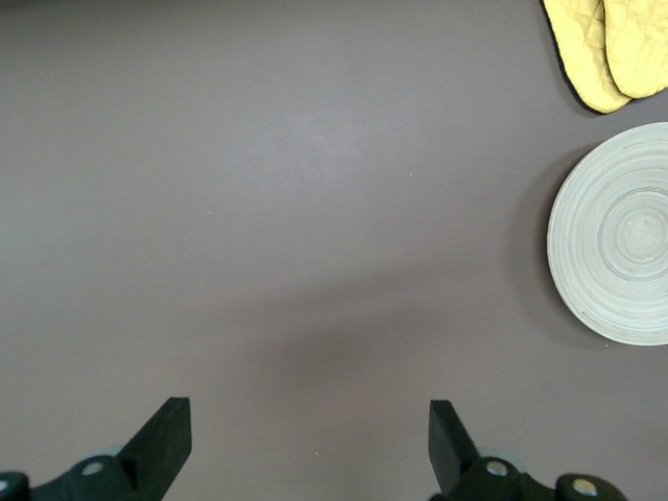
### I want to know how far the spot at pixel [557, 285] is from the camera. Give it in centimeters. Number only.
55.3

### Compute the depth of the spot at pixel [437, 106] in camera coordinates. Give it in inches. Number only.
21.3

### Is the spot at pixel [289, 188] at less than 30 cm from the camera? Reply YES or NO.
NO.

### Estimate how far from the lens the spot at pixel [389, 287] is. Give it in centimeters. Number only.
57.0

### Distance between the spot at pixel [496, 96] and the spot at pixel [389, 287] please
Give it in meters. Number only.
0.295

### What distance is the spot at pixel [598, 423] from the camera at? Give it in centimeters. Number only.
60.3

